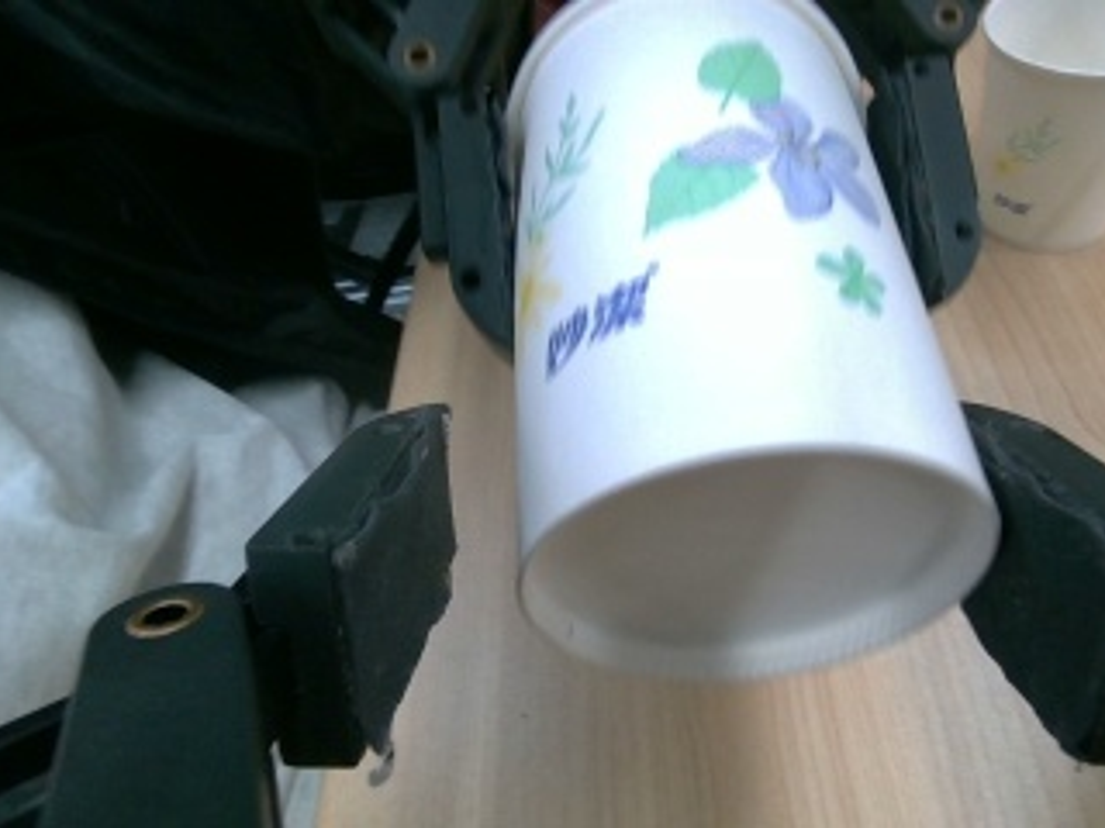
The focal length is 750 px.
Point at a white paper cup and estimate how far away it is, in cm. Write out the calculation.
Position in the image: (751, 232)
Endpoints: (521, 341), (931, 332)
Span in pixels = sqrt((931 - 521)^2 + (341 - 332)^2) = 410 px
True span: about 5.2 cm
Depth = focal length * true span / span in pixels = 750 * 5.2 / 410 = 9.5 cm
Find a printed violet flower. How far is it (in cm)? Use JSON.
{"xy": [813, 167], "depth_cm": 9.7}
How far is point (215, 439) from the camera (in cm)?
27.6
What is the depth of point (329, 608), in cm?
6.5
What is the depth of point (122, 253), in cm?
27.6
